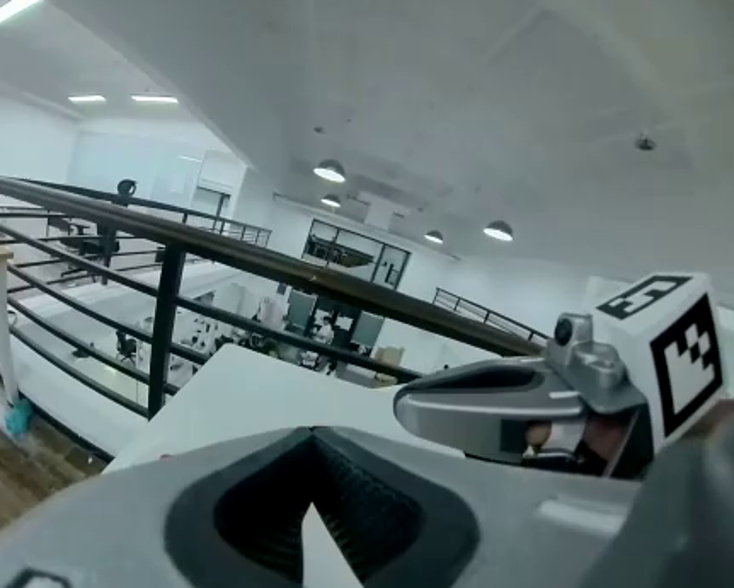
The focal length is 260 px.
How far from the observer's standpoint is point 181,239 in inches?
24.01

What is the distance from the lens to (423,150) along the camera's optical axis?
4940mm

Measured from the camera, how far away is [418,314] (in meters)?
0.75

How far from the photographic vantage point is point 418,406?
130 mm

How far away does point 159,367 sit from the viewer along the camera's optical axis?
0.68 metres

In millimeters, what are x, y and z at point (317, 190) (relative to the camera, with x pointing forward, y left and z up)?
(6892, 1306, 2949)

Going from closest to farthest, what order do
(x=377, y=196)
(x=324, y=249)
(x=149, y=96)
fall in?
(x=149, y=96) < (x=377, y=196) < (x=324, y=249)

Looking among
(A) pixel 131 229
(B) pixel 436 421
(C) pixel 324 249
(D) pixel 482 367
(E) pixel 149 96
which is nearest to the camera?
(B) pixel 436 421

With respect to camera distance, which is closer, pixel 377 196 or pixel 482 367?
pixel 482 367

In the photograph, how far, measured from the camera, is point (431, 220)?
7.91 m

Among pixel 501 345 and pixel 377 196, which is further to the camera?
pixel 377 196

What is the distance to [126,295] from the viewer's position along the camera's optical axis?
71.51 inches

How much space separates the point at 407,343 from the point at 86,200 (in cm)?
828.8

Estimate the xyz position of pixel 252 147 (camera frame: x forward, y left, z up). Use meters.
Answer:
(4.112, 2.000, 2.785)

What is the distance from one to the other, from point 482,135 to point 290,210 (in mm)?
5204

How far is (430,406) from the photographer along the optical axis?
0.13 m

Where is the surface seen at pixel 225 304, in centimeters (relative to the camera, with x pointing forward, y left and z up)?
(690.9, 420.1, -28.9)

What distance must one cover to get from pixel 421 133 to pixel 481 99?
54.27 inches

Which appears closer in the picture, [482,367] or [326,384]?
[482,367]

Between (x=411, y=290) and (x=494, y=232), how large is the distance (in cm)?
450.0

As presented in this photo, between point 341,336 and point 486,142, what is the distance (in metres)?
6.19

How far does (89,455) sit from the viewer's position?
560mm

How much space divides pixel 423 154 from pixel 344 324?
508.7cm
